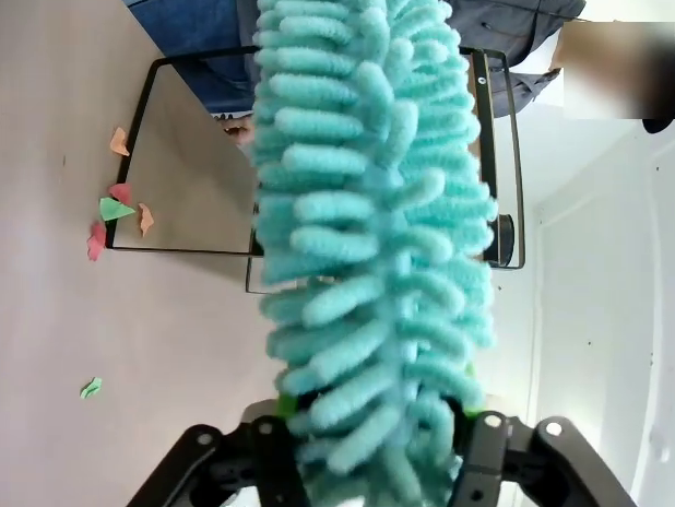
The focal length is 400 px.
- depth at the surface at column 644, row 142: 73.5 in
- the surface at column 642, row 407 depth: 67.7 in
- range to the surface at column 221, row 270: 23.6 in
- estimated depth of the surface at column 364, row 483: 3.8 in
